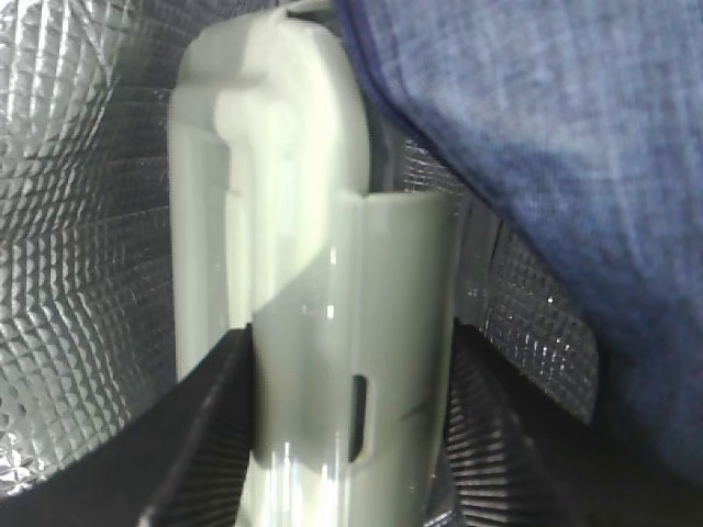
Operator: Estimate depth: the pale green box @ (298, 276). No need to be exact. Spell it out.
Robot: Ten centimetres.
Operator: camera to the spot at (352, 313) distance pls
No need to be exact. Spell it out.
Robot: Nine centimetres.
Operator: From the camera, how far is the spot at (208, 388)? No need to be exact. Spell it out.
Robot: Nine centimetres.
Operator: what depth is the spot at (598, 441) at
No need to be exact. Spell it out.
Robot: Seven centimetres.
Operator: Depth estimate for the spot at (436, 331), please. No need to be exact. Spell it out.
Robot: Ten centimetres.
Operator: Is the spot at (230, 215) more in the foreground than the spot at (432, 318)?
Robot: No.
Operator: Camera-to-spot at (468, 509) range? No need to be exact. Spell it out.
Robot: Ten centimetres.
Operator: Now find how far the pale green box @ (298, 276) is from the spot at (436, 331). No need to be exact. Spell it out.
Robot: Three centimetres.
